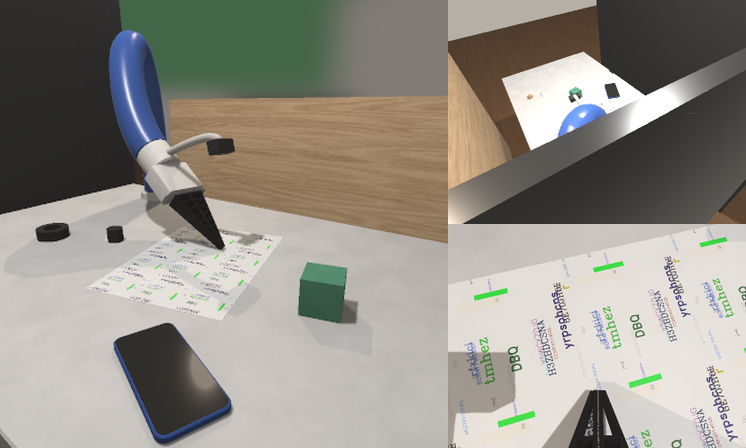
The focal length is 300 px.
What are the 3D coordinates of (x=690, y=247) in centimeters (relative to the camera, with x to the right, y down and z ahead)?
(5.9, -5.6, 18.4)

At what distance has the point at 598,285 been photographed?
0.175 m

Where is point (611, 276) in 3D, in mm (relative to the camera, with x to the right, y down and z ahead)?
(9, -36, 176)

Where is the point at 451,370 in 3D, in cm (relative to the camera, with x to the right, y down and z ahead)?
(-7.6, 1.8, 15.9)

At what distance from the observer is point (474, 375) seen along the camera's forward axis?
159 mm

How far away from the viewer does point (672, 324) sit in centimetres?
17.2

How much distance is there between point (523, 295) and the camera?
0.559 feet

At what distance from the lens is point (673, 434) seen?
158 millimetres

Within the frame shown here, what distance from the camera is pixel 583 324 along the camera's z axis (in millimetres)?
169

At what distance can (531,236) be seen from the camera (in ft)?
0.589

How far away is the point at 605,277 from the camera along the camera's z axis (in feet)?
0.578

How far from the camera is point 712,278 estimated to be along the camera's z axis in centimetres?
18.0
